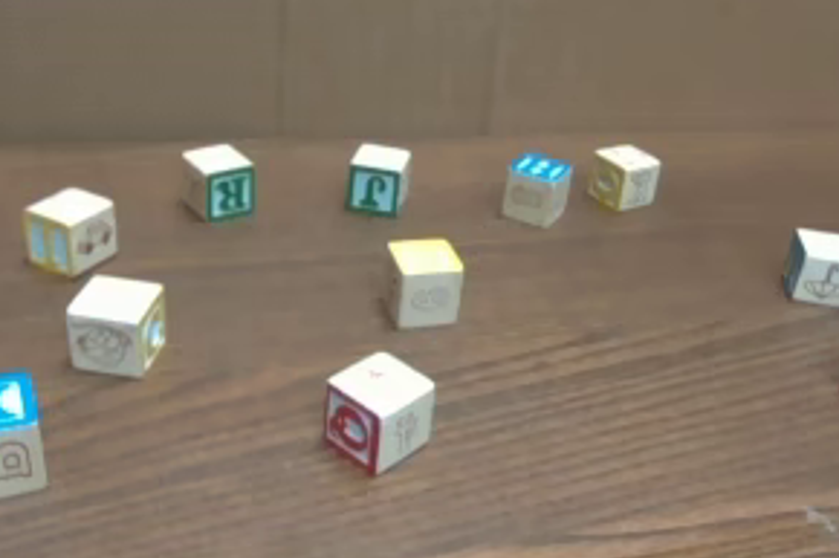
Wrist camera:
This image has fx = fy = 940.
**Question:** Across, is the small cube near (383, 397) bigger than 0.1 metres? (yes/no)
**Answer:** no

